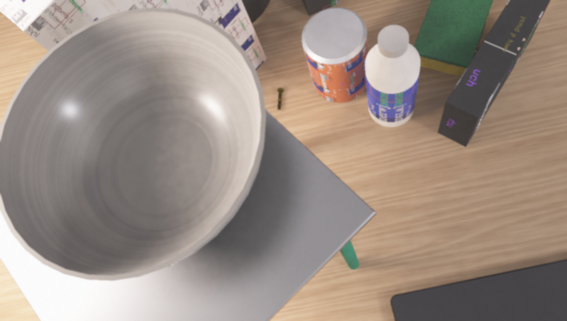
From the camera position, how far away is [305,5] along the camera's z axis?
0.679 metres

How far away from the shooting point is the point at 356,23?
556 millimetres

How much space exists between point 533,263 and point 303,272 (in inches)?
13.72

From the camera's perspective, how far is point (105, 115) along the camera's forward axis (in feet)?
1.203

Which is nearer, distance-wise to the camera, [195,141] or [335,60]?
[195,141]

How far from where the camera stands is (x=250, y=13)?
0.694 m

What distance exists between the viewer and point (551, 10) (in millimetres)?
634

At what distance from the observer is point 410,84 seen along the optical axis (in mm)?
529

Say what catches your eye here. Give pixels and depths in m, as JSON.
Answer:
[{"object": "bowl", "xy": [130, 144], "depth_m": 0.367}, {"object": "box", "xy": [490, 69], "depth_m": 0.530}, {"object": "bottle", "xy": [392, 77], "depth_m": 0.514}, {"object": "can", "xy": [336, 53], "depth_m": 0.548}]

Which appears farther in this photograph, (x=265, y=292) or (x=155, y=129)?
(x=155, y=129)

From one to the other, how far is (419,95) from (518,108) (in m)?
0.118

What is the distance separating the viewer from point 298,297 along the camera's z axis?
0.580m

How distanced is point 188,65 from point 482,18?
0.424 metres

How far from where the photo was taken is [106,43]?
1.132 feet

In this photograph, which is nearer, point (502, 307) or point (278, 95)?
point (502, 307)

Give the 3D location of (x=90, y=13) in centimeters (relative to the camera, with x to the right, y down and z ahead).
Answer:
(-16.4, -12.5, 42.0)

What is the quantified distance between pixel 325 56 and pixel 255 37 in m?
0.128

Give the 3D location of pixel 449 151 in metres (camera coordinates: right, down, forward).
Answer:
(0.202, -0.011, 0.601)
